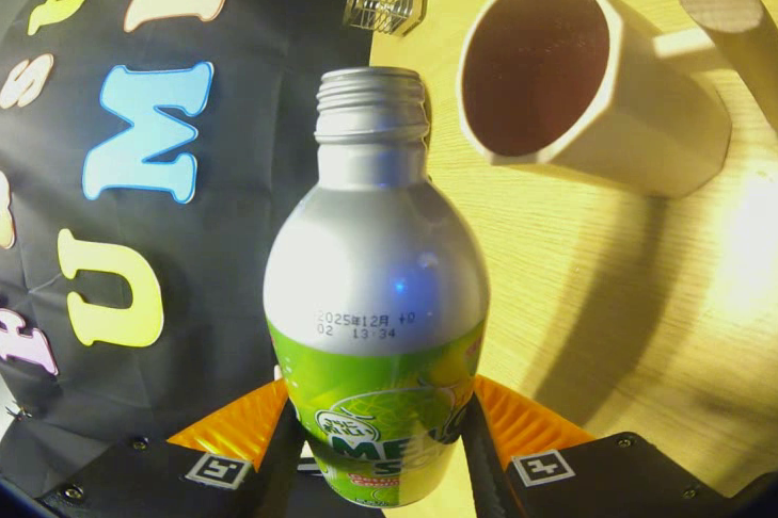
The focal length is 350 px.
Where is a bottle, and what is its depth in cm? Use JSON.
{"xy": [376, 272], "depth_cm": 7.7}
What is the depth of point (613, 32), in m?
0.062
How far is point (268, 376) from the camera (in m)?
0.767
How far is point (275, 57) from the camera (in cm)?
66.2
